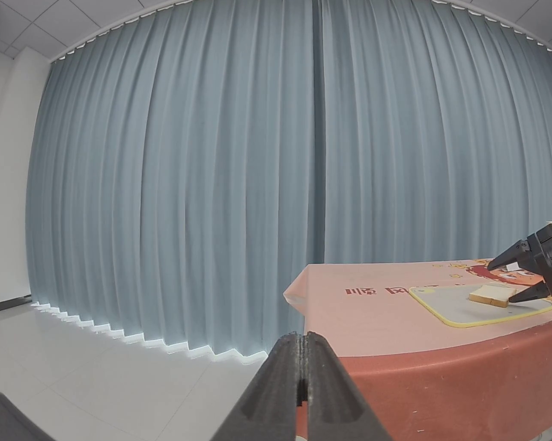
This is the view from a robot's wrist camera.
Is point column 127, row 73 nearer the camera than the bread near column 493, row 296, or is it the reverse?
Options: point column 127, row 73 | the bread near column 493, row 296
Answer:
the bread near column 493, row 296
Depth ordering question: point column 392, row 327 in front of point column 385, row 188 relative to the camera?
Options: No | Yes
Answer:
Yes
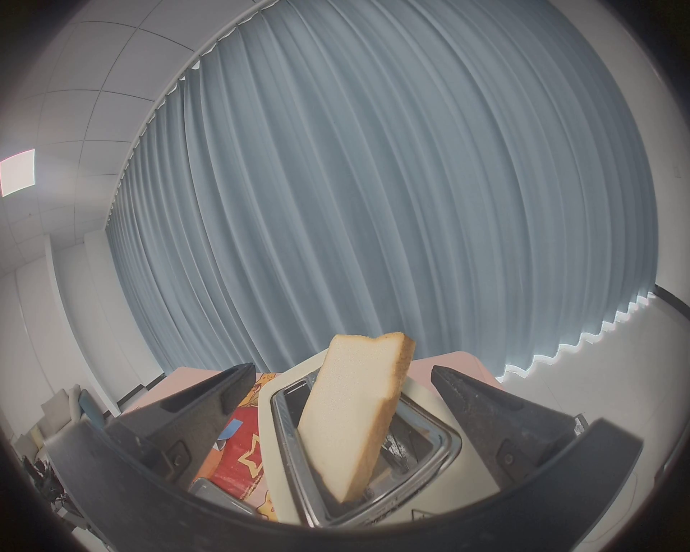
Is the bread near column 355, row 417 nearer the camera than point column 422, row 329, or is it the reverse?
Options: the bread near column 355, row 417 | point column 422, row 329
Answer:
the bread near column 355, row 417
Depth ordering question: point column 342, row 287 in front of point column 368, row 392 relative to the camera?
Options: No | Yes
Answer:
No
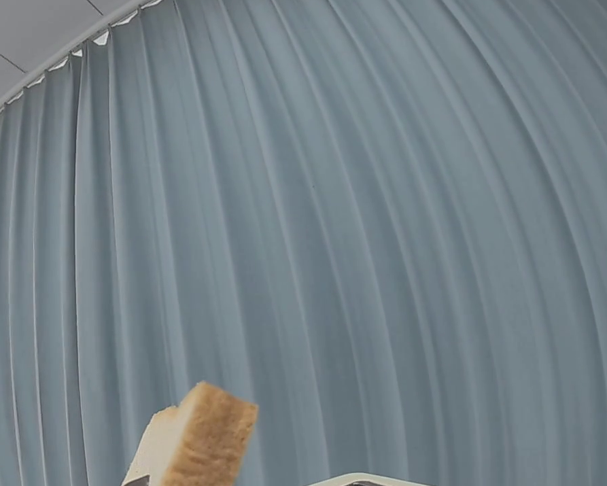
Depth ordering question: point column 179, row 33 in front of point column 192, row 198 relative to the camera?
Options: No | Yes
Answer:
No
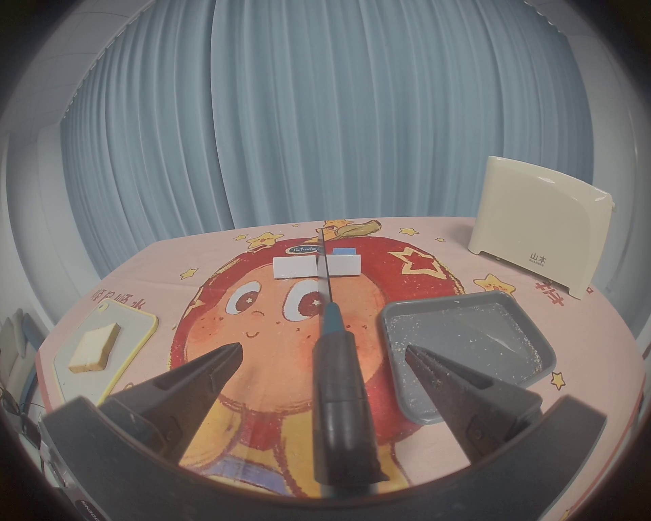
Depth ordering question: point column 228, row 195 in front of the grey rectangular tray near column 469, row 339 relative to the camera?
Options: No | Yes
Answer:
No
